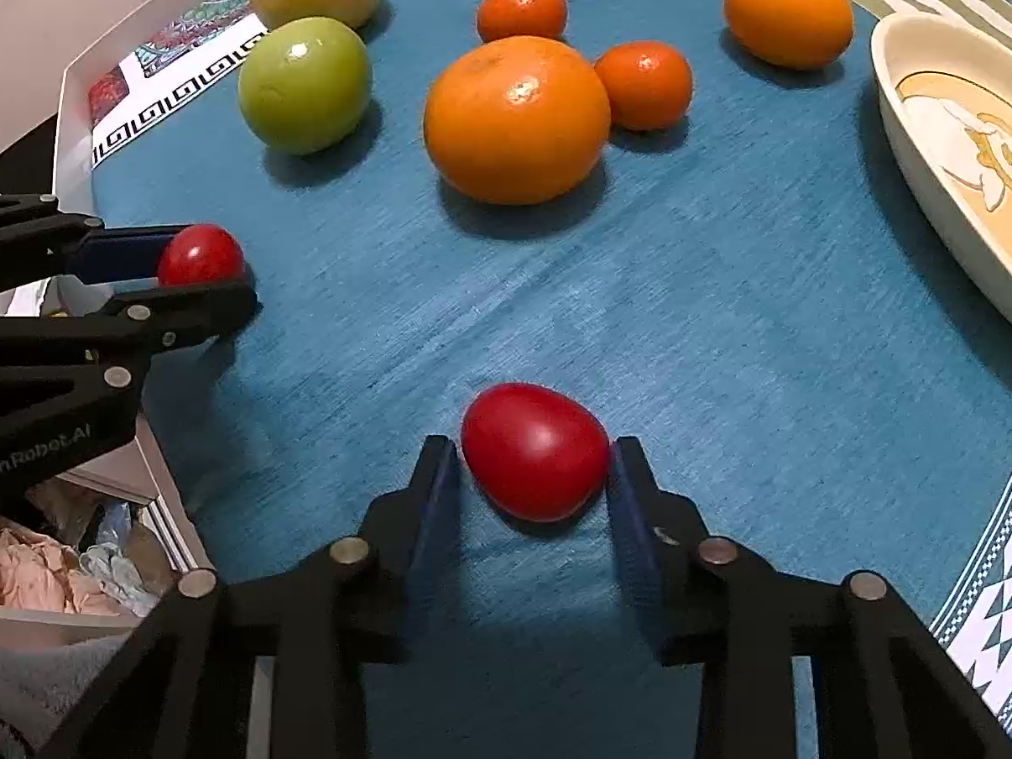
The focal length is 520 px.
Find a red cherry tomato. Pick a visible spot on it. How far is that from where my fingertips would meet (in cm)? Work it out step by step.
Where the fingertips would meet: pixel (533, 465), depth ~ 12.9 cm
Red cherry tomato: pixel (534, 448), depth ~ 10.6 cm
Forward = object depth - fingertip depth = 10.6 - 12.9 = -2.3 cm
Right of the fingertips ~ 0.0 cm
Down from the fingertips ~ -1.0 cm
Total distance = sqrt(forward**2 + right**2 + down**2) = sqrt((-2.3)**2 + 0.0**2 + (-1.0)**2) = 2.5 cm
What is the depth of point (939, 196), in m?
0.122
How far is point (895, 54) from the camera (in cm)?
16.4
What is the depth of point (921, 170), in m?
0.127
